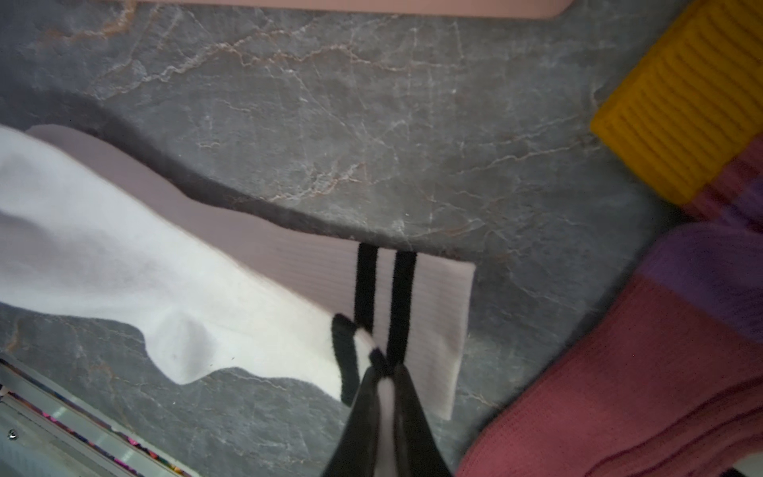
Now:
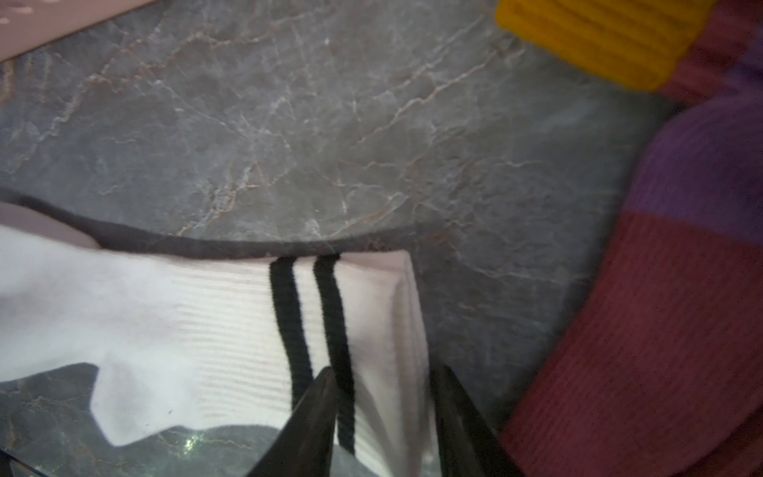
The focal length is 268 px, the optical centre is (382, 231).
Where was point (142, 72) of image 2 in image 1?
[276, 58]
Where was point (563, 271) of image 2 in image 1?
[583, 303]
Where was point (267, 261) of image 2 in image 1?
[354, 245]
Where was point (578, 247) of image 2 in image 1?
[598, 290]
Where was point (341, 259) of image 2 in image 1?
[419, 258]
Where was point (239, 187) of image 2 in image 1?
[341, 178]
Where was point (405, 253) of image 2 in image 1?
[473, 265]
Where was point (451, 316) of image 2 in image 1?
[492, 318]
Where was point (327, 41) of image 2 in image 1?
[454, 91]
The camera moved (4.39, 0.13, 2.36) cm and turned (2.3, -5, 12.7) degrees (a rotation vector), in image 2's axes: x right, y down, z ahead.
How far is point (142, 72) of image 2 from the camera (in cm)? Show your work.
Match in image 1: (276, 58)
Lens distortion: small, but non-square pixels can throw off triangulation
Depth by eye ≈ 10.7 cm
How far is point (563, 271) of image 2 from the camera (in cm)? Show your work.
Match in image 1: (583, 303)
Lens distortion: small
Corrected for the turn = (583, 303) rotated by (-2.3, 5, -12.7) degrees = (638, 268)
Shift in x = 638 − 563 = 75 px
Pixels from centre = 638 − 382 = 256 px
Depth = (focal length × move right − pixels from centre × move ahead) / shift = (268 × 4.39 − 256 × 2.36) / 75 = (1176.52 − 604.16) / 75 = 572.36 / 75 = 7.6 cm
